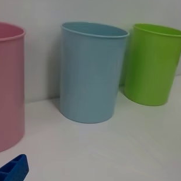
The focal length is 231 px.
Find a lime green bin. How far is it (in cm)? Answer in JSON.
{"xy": [152, 63], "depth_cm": 62.5}
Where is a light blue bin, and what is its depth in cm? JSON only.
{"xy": [89, 72], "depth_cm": 48.9}
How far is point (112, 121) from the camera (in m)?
0.582
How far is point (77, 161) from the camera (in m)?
0.434
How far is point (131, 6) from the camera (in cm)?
66.8
